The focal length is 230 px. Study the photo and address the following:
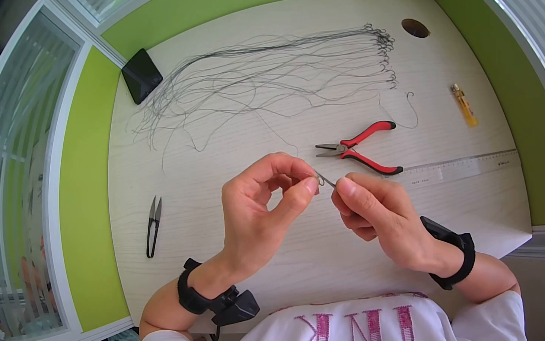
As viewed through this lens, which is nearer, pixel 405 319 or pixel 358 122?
pixel 405 319

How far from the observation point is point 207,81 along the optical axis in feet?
1.241

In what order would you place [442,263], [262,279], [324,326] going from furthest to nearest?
[262,279] → [324,326] → [442,263]

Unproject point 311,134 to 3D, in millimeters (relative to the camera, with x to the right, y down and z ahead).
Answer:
(54, -50, 316)

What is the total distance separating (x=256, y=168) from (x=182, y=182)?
0.209 meters

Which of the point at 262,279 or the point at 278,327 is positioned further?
the point at 262,279

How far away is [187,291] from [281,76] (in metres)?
0.332

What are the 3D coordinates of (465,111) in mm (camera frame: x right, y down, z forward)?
(316, -107, 273)

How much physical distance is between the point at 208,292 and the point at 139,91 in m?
0.419

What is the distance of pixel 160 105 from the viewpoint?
1.281 feet

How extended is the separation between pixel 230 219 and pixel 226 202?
14 mm

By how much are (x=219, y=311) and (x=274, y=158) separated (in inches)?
7.80

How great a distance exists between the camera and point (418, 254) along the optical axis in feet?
0.503

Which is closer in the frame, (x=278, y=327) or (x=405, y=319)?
(x=405, y=319)

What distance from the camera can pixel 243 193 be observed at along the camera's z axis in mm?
179

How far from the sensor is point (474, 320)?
0.142m

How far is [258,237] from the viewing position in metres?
0.167

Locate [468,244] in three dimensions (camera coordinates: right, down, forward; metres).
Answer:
(0.214, 0.079, 0.173)

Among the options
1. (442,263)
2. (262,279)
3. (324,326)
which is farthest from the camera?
(262,279)

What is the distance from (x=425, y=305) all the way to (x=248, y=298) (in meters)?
0.211

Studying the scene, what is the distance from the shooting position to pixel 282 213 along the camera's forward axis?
0.530 feet

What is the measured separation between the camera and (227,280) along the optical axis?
19.2 centimetres

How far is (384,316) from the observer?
182 mm
